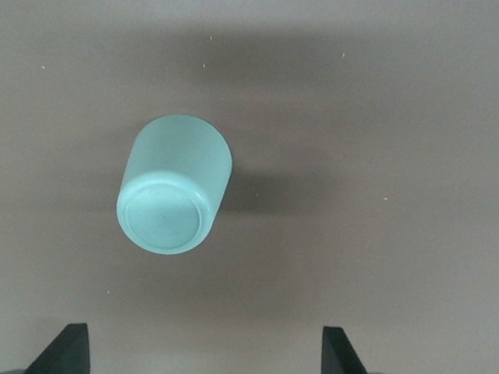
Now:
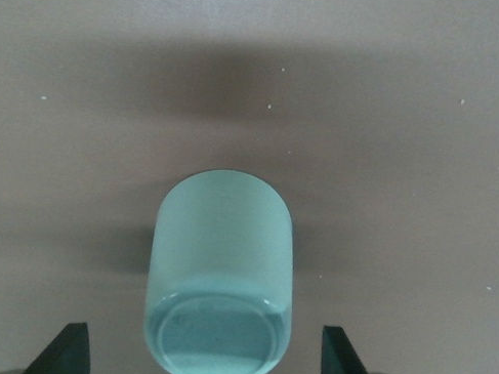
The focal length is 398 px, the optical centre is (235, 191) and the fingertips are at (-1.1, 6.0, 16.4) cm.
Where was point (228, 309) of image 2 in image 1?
[171, 197]
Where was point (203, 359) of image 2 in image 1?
[156, 231]
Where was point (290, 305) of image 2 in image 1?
[218, 202]
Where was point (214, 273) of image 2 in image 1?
[161, 173]
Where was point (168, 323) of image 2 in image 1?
[131, 206]
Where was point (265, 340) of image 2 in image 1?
[196, 220]
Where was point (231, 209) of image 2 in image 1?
[180, 136]
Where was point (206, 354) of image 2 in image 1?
[158, 228]
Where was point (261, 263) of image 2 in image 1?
[197, 172]
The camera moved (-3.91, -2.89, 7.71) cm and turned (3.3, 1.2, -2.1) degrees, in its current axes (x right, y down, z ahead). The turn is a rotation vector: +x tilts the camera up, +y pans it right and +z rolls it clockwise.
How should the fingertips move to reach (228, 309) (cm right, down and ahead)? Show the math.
Same point in image 1: (171, 197)
Lens distortion: small
With the camera's turn undone = (171, 197) rotated by (-3.3, -1.2, 2.1) degrees = (162, 218)
Shift in y = 218 − 309 = -91 px
Pixels from centre = 218 − 191 = 27 px
Depth = (focal length × move down − pixels from centre × move ahead) ÷ shift = (398 × (-2.89) − 27 × 7.71) ÷ (-91) = (-1150.22 − 208.17) ÷ (-91) = -1358.39 ÷ (-91) = 14.9 cm
Right of the camera = (x − centre x) × depth ÷ focal length = (228 − 235) × 14.9 ÷ 398 = -0.3 cm
Down from the camera = (y − centre y) × depth ÷ focal length = (309 − 191) × 14.9 ÷ 398 = 4.4 cm
From the fingertips = (right, down, depth) − fingertips = (-0.3, 4.4, 14.9) − (-1.1, 6.0, 16.4) = (0.8, -1.6, -1.5) cm
Would the fingertips close on that exact spot? maybe
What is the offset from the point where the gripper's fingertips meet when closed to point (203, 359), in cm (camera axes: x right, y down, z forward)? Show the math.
Same point in image 1: (156, 231)
Lens distortion: small
With the camera's turn undone = (156, 231) rotated by (-3.3, -1.2, 2.1) degrees = (145, 251)
Shift in y = 251 − 359 = -108 px
Pixels from centre = 251 − 191 = 60 px
Depth = (focal length × move down − pixels from centre × move ahead) ÷ shift = (398 × (-2.89) − 60 × 7.71) ÷ (-108) = (-1150.22 − 462.6) ÷ (-108) = -1612.82 ÷ (-108) = 14.9 cm
Right of the camera = (x − centre x) × depth ÷ focal length = (203 − 235) × 14.9 ÷ 398 = -1.2 cm
Down from the camera = (y − centre y) × depth ÷ focal length = (359 − 191) × 14.9 ÷ 398 = 6.3 cm
From the fingertips = (right, down, depth) − fingertips = (-1.2, 6.3, 14.9) − (-1.1, 6.0, 16.4) = (-0.1, 0.3, -1.5) cm
Would the fingertips close on that exact spot? yes
